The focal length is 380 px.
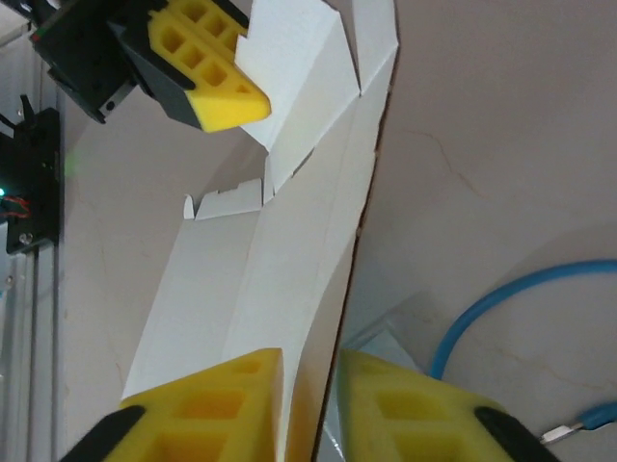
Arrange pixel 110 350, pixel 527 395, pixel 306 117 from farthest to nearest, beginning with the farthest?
pixel 110 350 → pixel 527 395 → pixel 306 117

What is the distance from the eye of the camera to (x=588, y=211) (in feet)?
0.89

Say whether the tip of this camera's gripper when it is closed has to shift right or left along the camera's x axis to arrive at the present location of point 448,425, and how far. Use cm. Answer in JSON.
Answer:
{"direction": "right", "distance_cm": 2.1}

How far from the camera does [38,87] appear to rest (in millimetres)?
546

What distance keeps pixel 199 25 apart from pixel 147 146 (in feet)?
0.95

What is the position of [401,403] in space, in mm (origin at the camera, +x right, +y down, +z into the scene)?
(18, 33, 73)

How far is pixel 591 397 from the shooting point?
0.783 feet

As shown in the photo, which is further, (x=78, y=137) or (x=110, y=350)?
(x=78, y=137)

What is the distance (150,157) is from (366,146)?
37.5cm

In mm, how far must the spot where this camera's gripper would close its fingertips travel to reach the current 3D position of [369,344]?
210

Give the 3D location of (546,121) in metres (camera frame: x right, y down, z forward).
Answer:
(0.193, -0.088, 0.302)

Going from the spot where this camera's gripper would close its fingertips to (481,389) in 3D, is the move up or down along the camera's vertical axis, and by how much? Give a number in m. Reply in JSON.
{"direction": "down", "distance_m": 0.076}

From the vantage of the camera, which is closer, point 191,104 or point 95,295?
point 191,104

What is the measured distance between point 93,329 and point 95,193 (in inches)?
6.22

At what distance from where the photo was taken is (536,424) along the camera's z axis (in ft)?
0.80

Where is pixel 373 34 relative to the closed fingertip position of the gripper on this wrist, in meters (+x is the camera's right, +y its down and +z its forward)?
(0.017, -0.089, 0.011)

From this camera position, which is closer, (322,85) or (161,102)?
(322,85)

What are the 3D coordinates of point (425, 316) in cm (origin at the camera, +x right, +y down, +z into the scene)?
(9.0, 6.4, 28.5)

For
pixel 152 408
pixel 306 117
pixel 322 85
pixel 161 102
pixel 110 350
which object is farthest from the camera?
pixel 110 350

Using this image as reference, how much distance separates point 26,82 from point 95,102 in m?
0.50

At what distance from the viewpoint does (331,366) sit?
8.0 centimetres

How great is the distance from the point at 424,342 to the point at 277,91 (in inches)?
8.12

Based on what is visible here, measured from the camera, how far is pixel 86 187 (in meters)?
0.45

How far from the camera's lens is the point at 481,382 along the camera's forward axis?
26.0cm

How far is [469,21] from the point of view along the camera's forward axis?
35.3 cm

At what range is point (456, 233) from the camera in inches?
11.68

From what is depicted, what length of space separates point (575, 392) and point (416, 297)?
0.11 meters
